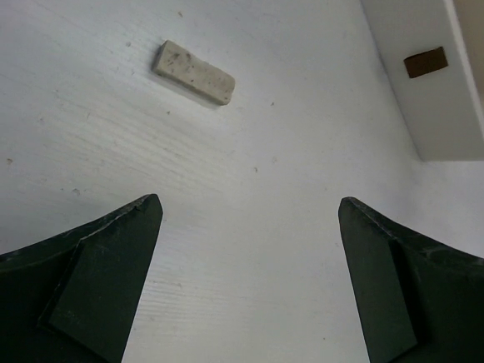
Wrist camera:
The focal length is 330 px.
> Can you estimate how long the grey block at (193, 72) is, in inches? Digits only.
2.2
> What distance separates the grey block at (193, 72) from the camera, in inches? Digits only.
8.3
